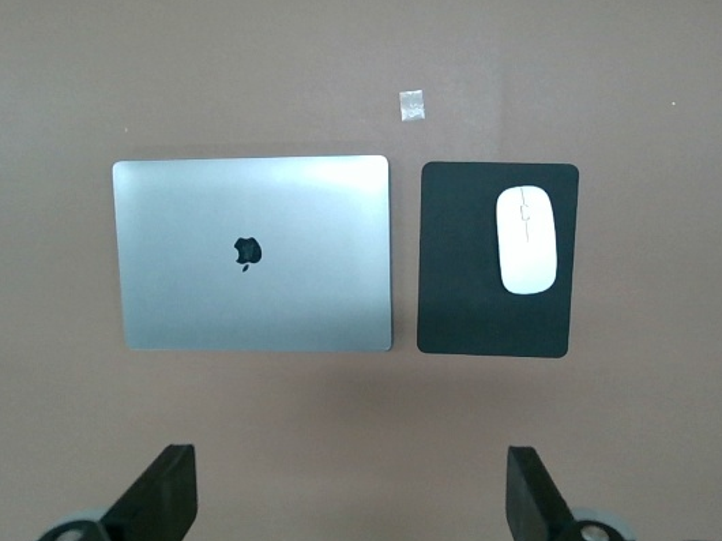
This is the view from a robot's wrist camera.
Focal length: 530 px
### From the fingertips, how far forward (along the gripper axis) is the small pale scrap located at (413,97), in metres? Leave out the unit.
0.403

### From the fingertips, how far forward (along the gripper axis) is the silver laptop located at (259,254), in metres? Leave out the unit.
0.414

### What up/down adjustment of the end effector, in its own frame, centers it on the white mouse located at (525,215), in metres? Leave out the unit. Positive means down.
-0.073

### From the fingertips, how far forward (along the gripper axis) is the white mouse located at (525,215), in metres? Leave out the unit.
0.381

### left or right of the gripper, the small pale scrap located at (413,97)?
right

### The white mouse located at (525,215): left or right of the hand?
right

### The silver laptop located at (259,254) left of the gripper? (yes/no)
yes

